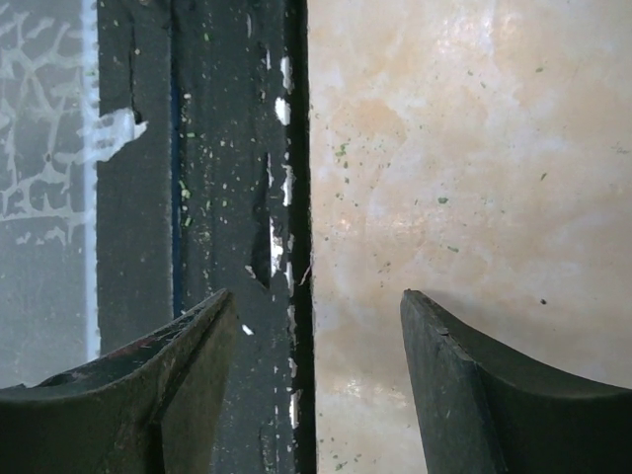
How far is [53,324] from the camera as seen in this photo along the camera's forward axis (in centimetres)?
24.1

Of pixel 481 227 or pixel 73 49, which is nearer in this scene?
pixel 481 227

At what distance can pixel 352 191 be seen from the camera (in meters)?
0.17

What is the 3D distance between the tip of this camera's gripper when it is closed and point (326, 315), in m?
0.02

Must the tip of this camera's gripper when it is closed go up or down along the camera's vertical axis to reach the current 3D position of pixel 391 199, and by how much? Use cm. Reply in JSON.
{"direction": "up", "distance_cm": 3.5}

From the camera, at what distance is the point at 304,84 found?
7.08 inches

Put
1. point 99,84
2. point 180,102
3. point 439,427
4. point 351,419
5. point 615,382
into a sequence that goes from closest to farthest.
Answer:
point 439,427, point 615,382, point 351,419, point 180,102, point 99,84

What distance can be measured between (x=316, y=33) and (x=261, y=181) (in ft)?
0.21

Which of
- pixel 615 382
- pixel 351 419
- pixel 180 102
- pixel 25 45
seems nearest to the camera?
pixel 615 382

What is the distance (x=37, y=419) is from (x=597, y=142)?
151 millimetres

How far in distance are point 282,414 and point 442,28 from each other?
0.16 m

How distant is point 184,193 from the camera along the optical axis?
0.20 metres

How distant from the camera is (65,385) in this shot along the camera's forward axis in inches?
2.79

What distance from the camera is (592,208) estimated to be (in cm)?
12.8

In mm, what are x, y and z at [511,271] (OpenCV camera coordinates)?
(65, 11, 139)

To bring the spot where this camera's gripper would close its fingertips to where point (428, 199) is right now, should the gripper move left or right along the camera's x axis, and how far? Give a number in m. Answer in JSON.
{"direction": "right", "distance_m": 0.039}

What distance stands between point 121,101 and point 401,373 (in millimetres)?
185

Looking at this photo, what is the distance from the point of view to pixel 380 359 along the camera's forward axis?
16.0 centimetres

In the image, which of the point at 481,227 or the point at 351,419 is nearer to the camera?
the point at 481,227

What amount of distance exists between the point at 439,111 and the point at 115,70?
16.6cm

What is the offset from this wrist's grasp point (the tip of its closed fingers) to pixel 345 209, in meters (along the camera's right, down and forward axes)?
(0.010, -0.032, 0.019)

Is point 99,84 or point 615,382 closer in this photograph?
point 615,382

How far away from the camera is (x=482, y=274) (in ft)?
0.47

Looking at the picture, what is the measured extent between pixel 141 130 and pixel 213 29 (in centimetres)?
5.9

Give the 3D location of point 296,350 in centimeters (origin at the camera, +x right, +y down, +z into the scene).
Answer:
(-0.8, 4.7, 17.7)

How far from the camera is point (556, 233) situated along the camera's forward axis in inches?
5.23

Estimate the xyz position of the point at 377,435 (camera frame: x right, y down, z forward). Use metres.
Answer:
(0.024, 0.076, 0.160)
